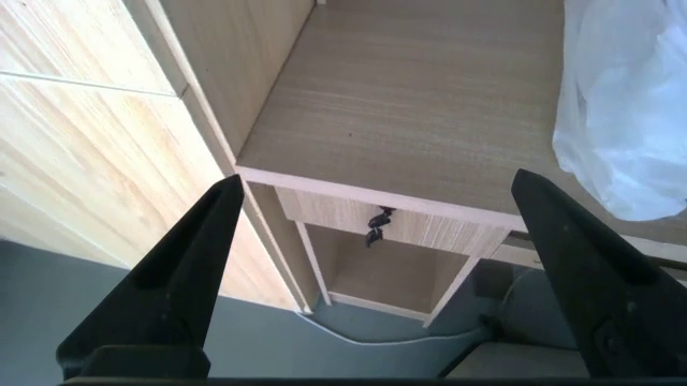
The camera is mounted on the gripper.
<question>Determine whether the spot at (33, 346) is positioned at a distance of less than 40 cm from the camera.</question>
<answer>No.</answer>
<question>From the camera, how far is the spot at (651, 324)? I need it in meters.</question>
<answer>Approximately 0.070 m.</answer>
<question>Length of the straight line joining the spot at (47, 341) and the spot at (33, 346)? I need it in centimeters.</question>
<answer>Approximately 3.4 cm.</answer>
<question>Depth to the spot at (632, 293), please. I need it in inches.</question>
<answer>Approximately 3.0 in.</answer>
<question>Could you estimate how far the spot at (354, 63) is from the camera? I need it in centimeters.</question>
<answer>Approximately 48.3 cm.</answer>
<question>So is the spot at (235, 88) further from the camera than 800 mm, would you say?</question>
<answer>No.</answer>
